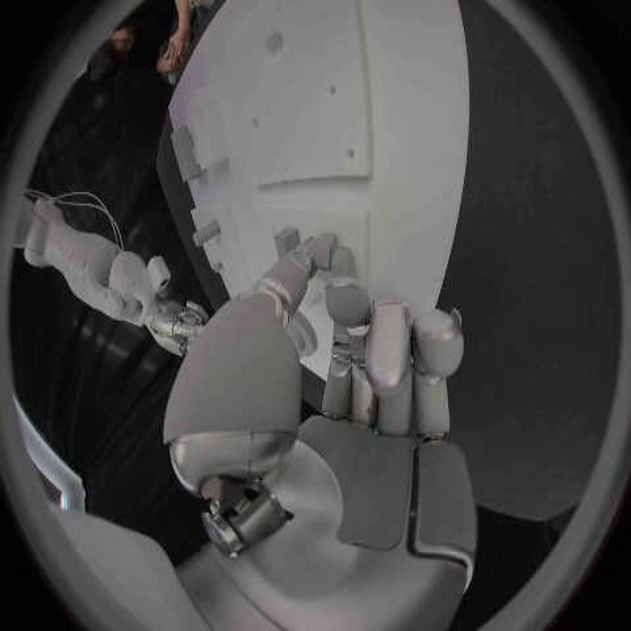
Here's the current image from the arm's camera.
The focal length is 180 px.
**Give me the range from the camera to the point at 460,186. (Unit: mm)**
approximately 67mm

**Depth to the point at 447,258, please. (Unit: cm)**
approximately 9.1cm

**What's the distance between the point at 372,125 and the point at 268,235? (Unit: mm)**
approximately 125mm

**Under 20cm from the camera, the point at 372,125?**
yes

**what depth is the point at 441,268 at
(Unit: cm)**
approximately 9.7cm

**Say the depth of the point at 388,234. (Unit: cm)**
approximately 10.9cm

